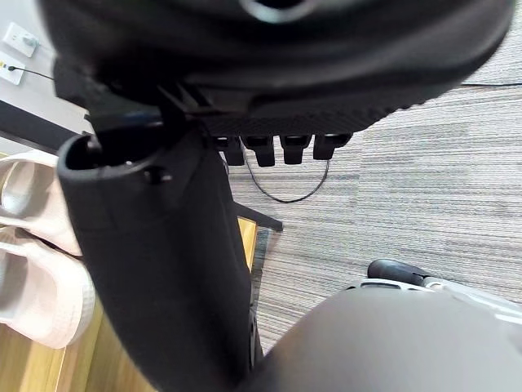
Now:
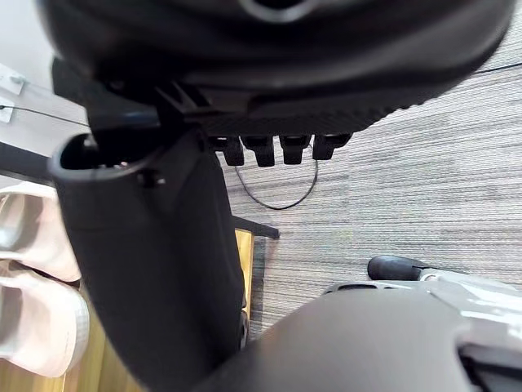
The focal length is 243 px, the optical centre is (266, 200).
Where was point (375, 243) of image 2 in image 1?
[378, 247]
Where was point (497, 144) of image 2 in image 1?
[513, 160]
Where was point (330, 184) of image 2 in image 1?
[339, 183]
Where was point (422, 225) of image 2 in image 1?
[427, 234]
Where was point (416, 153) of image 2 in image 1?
[430, 161]
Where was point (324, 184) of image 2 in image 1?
[333, 182]
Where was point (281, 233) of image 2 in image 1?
[285, 227]
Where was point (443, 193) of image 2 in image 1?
[453, 203]
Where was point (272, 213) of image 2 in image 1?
[278, 206]
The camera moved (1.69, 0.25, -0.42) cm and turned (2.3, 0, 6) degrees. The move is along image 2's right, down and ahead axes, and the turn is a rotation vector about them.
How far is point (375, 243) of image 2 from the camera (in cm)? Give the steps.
In image 1: (378, 247)
Lens distortion: small
Without the rotation = (378, 247) rotated by (-2.3, 0, -6) degrees = (384, 245)
Shift in x = 384 - 375 = 9 px, too small to triangulate
Estimated depth ≈ 55.5 cm
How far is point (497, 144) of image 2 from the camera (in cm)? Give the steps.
In image 1: (513, 160)
Lens distortion: small
Without the rotation = (513, 160) rotated by (-2.3, 0, -6) degrees = (506, 145)
Shift in x = 506 - 497 = 9 px, too small to triangulate
Estimated depth ≈ 49.6 cm
